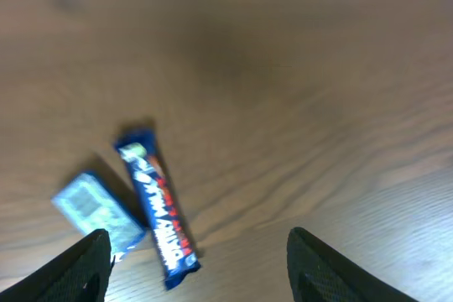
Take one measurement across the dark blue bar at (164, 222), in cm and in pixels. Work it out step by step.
Physical span: about 15.2 cm
Edge pixels: (131, 130), (184, 277)
Span in the image = sqrt((184 - 131)^2 + (277 - 130)^2) = 156 px
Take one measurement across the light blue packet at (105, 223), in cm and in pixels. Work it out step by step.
Physical span: about 8.1 cm
Edge pixels: (68, 183), (130, 249)
Span in the image = sqrt((130 - 68)^2 + (249 - 183)^2) = 91 px
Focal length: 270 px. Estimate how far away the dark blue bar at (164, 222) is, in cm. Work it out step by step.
Depth = focal length * physical span / span in the image = 270 * 15.2 / 156 = 26.3 cm
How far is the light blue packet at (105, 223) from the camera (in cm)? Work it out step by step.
Depth = focal length * physical span / span in the image = 270 * 8.1 / 91 = 24.0 cm
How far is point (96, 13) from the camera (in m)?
0.28
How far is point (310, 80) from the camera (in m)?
0.31
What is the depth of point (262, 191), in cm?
29.1
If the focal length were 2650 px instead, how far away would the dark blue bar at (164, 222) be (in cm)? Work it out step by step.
Depth = focal length * physical span / span in the image = 2650 * 15.2 / 156 = 258.2 cm
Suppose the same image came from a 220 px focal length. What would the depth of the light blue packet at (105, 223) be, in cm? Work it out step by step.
Depth = focal length * physical span / span in the image = 220 * 8.1 / 91 = 19.6 cm
